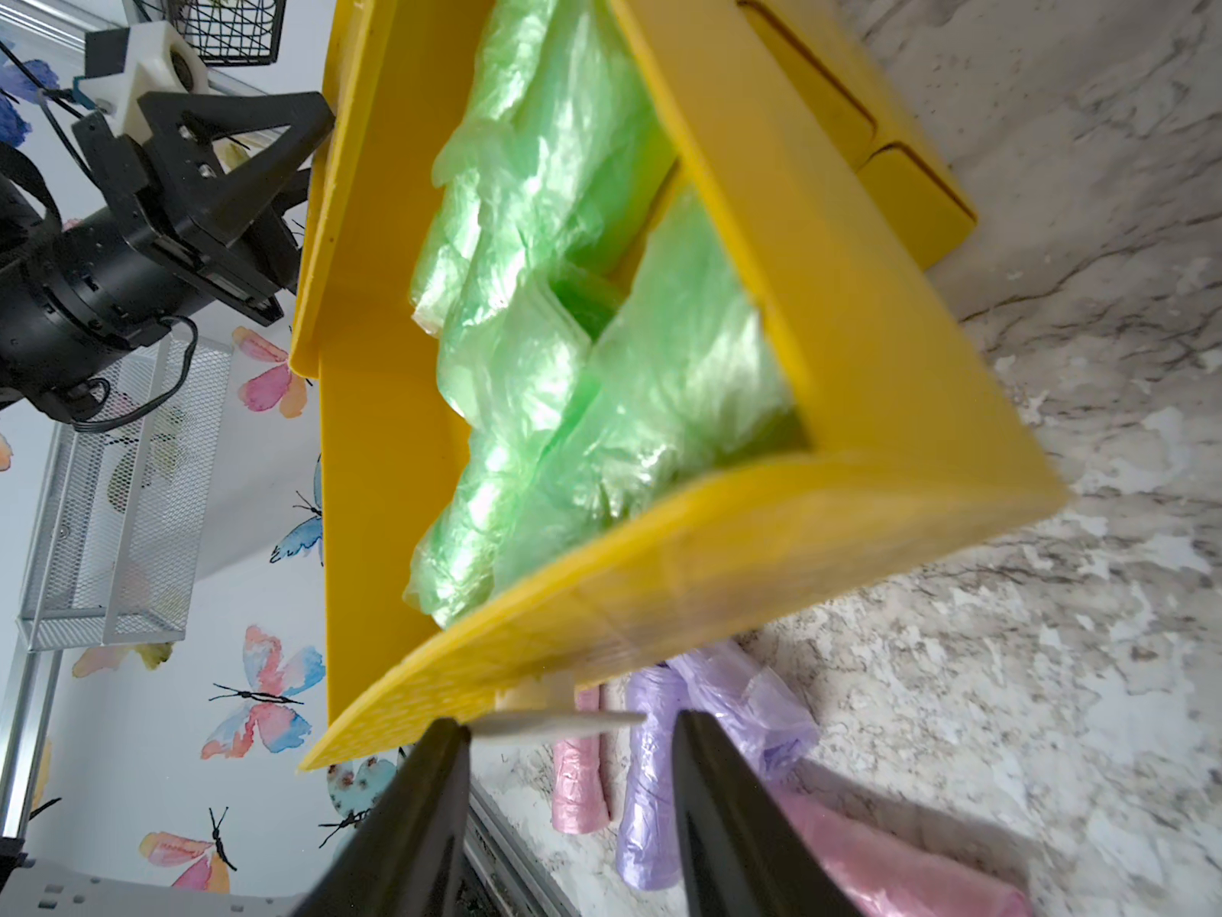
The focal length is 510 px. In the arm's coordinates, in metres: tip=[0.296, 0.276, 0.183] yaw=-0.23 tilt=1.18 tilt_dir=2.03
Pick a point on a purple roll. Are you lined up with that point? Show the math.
Purple roll: at (650, 867)
Where the gripper would land if it went straight down: (974, 700)
Error right in the picture ~ -0.155 m
Error up in the picture ~ -0.087 m
Picture right, in the arm's axes = (cos(yaw), sin(yaw)) = (cos(-0.23), sin(-0.23)) = (0.974, -0.228)
Picture up, in the arm's axes = (-sin(yaw), cos(yaw)) = (0.228, 0.974)
Move = error right * picture right + error up * picture up = -0.155 * (0.974, -0.228) + (-0.087) * (0.228, 0.974) = (-0.171, -0.049) m
Target = tip + move = (0.296, 0.276) + (-0.171, -0.049) = (0.125, 0.227) m
Length of the move = sqrt((-0.171)**2 + (-0.049)**2) = 0.178 m
Lined up (within 0.02 m)? 0.178 >= 0.02, so no
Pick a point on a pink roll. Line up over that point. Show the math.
Pink roll: at (579, 804)
Where the gripper would land if it went straight down: (974, 700)
Error right in the picture ~ -0.224 m
Error up in the picture ~ -0.074 m
Picture right, in the arm's axes = (cos(yaw), sin(yaw)) = (cos(-0.23), sin(-0.23)) = (0.974, -0.228)
Picture up, in the arm's axes = (-sin(yaw), cos(yaw)) = (0.228, 0.974)
Move = error right * picture right + error up * picture up = -0.224 * (0.974, -0.228) + (-0.074) * (0.228, 0.974) = (-0.235, -0.021) m
Target = tip + move = (0.296, 0.276) + (-0.235, -0.021) = (0.061, 0.255) m
Length of the move = sqrt((-0.235)**2 + (-0.021)**2) = 0.236 m
Lined up to begin with (within 0.02 m)? 0.236 >= 0.02, so no
